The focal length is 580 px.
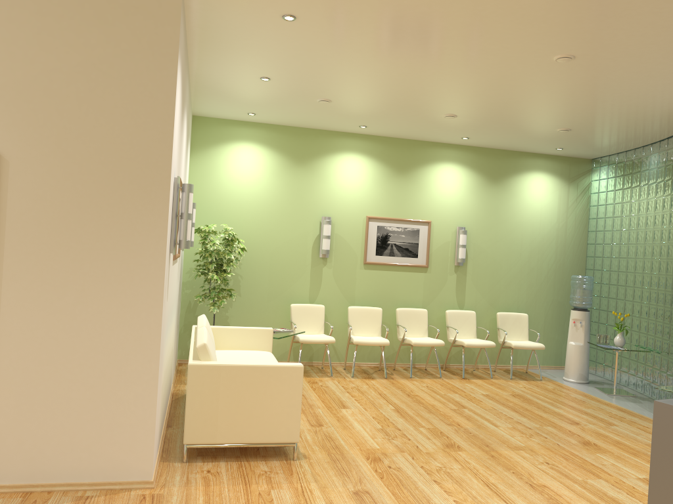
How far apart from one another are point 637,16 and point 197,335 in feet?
13.4

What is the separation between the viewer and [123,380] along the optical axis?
3.81 meters

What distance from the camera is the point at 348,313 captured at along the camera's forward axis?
8.16 m

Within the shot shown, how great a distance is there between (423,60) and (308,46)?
1.01 m

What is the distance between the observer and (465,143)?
28.2 ft

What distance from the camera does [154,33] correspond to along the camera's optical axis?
12.5 ft

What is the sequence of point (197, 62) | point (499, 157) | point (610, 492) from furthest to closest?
point (499, 157) → point (197, 62) → point (610, 492)

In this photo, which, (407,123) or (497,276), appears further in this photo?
(497,276)

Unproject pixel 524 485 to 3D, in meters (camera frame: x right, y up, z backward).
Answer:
(1.39, -1.73, -4.30)

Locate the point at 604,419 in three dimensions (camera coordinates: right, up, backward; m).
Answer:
(2.90, -1.82, -6.31)

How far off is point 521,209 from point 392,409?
429 cm

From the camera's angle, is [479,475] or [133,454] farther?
[479,475]

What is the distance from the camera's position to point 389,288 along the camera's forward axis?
8.51m

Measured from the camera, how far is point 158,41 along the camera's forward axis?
3825 millimetres

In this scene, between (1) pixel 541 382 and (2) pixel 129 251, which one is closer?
(2) pixel 129 251

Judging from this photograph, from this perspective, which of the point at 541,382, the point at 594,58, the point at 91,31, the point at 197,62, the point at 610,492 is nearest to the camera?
the point at 91,31

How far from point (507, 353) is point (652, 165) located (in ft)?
11.0

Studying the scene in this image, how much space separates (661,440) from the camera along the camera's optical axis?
2507 millimetres

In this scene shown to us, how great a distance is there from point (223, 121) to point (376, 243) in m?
2.75

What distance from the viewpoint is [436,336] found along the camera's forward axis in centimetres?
869

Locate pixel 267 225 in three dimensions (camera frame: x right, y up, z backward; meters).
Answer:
(-0.96, 0.37, -8.10)

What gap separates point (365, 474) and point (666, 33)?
388 centimetres

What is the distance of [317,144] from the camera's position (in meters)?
8.24
